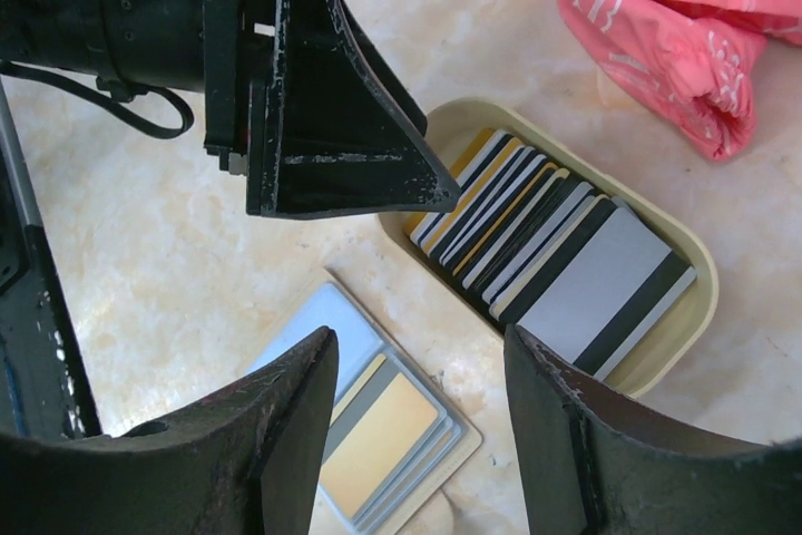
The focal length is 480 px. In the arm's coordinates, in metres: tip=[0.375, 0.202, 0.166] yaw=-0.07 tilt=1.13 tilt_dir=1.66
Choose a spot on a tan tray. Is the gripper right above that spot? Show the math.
Tan tray: at (461, 117)
Going straight down, the gripper lands at: (503, 362)
Gap right in the image ≈ -0.015 m
Gap up in the image ≈ 0.145 m
Image right, in the arm's axes = (cos(yaw), sin(yaw)) = (cos(-0.07), sin(-0.07)) = (0.998, -0.070)
Image up, in the arm's axes = (-sin(yaw), cos(yaw)) = (0.070, 0.998)
Move = gap right · image right + gap up · image up = -0.015 · (0.998, -0.070) + 0.145 · (0.070, 0.998) = (-0.005, 0.146) m
New position = tip + move = (0.375, 0.202) + (-0.005, 0.146) = (0.370, 0.348) m
Distance to move = √((-0.005)² + 0.146²) = 0.146 m
Lined up (within 0.02 m)? 0.146 ≥ 0.02, so no
